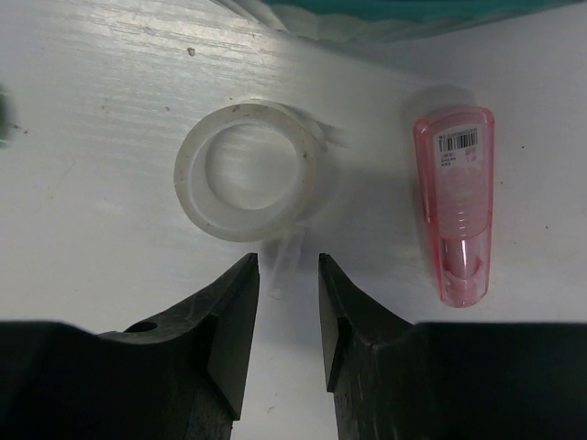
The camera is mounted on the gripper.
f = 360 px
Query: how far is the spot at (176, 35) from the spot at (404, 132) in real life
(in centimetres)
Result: About 9.0 cm apart.
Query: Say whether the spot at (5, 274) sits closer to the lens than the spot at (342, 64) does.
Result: No
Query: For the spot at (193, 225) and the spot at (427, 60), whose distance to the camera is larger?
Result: The spot at (193, 225), it's more distant.
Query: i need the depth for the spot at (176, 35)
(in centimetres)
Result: Roughly 12.7 cm.
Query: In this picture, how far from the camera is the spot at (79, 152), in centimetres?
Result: Looks like 14.4 cm.
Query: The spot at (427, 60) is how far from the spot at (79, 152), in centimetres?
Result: It comes to 13.9 cm.
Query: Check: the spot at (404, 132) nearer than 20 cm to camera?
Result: Yes
